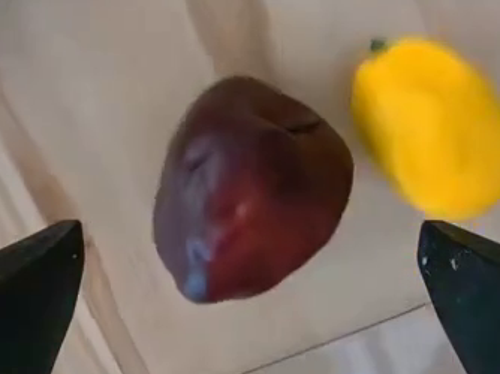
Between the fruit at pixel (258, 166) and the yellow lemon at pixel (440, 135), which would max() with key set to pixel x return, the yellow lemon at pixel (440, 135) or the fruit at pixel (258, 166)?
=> The yellow lemon
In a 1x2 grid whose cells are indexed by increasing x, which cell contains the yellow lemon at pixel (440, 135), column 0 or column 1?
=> Column 1
